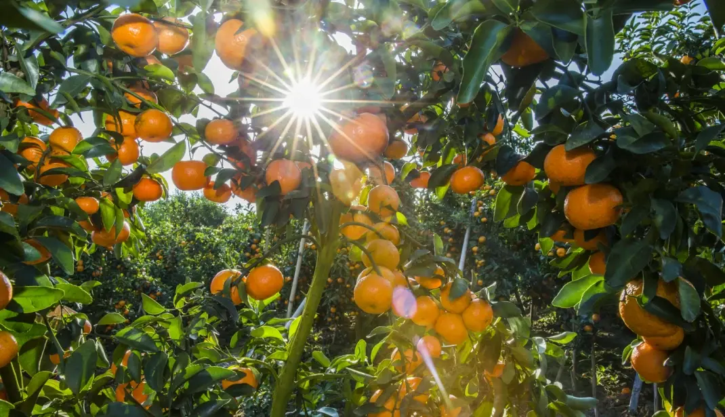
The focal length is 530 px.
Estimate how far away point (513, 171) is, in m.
0.651
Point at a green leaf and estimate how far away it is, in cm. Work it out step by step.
Position in the image: (482, 56)
Edge pixels: (461, 102), (497, 20)
Size in the image = sqrt((497 - 461)**2 + (102 - 20)**2) = 90 px
Physical size ~ 7.7 cm
Distance = focal length * physical size / size in the image = 530 * 7.7 / 90 = 45.3 cm
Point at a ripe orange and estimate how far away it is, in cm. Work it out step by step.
Position in the image: (593, 206)
Edge pixels: (564, 211), (623, 200)
Size in the image = sqrt((623 - 564)**2 + (211 - 200)**2) = 60 px
Physical size ~ 6.0 cm
Distance = focal length * physical size / size in the image = 530 * 6.0 / 60 = 53.0 cm
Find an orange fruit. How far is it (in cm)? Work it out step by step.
Position in the image: (360, 138)
Edge pixels: (330, 149), (387, 129)
Size in the image = sqrt((387 - 330)**2 + (149 - 129)**2) = 60 px
Physical size ~ 7.0 cm
Distance = focal length * physical size / size in the image = 530 * 7.0 / 60 = 61.8 cm
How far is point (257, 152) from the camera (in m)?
0.696
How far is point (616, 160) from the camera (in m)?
0.524
